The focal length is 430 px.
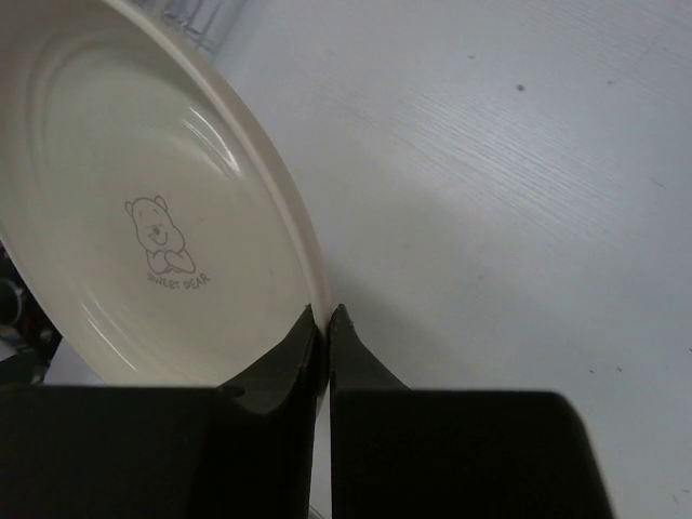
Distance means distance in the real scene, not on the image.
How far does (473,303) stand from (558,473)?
1.305 ft

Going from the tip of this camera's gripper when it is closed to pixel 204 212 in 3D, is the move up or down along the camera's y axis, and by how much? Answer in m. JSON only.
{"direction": "up", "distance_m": 0.038}

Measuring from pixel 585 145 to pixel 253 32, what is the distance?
374 millimetres

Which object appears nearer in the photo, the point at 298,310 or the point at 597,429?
the point at 298,310

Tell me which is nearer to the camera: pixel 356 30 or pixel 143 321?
pixel 143 321

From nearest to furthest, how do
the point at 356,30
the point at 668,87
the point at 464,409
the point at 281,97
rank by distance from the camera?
the point at 464,409 < the point at 668,87 < the point at 356,30 < the point at 281,97

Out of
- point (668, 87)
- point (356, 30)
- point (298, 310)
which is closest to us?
point (298, 310)

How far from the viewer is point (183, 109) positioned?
14.8 cm

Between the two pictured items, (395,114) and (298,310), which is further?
(395,114)

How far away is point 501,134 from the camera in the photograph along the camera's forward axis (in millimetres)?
399

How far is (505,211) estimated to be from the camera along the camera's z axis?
40.0cm

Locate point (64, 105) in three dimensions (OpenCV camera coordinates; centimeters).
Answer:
(-11.4, -6.5, 16.9)

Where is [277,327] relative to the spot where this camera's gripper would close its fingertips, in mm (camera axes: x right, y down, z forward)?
(-22, 9, 25)

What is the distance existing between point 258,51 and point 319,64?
7.9cm

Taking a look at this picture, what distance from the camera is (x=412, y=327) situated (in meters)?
0.432

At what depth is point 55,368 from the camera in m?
0.578

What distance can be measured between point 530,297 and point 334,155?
0.803ft

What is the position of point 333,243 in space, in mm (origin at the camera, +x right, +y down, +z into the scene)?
(-14, -24, 457)

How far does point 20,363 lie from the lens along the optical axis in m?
0.586

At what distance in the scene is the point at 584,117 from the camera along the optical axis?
0.376 meters

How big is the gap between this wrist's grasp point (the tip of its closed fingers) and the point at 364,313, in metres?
0.301

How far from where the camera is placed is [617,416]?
1.227ft

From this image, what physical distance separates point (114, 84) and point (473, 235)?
332 mm

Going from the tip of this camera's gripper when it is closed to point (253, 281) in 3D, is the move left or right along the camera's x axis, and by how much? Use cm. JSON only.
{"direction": "left", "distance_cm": 3.1}

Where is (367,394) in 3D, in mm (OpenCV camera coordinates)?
(2, 10, 34)

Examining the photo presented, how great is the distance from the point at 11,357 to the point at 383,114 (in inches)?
23.66

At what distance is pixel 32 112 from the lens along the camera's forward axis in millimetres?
177
